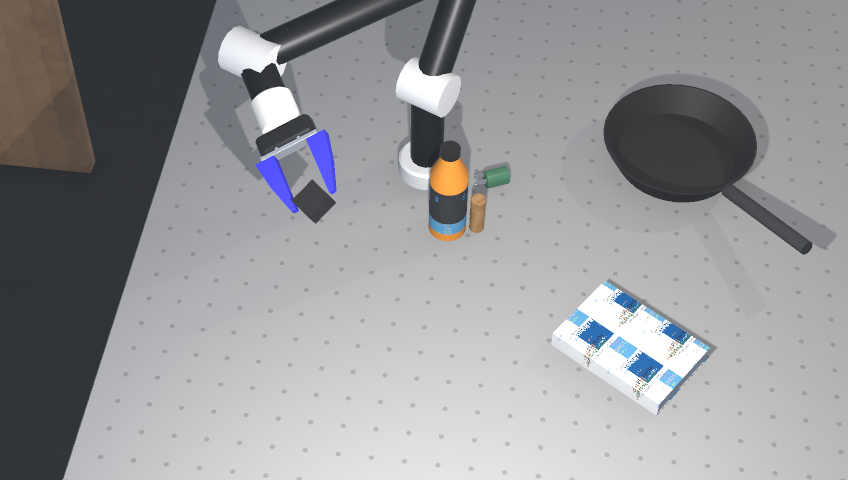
Quick one: depth of the bottle at 448,194? No need to be exact.
around 2.1 m

The cylinder at 477,213 is how far from the camera? No need to be exact.
around 2.2 m

What depth does the camera see the book at 630,347 at? No need to be exact.
around 2.0 m

Pixel 411,171 is how far from the camera? No need to be exact.
around 2.2 m

Check whether the distance from the camera to the plug at 494,177 exceeds 1.7 m. Answer yes or no.
yes

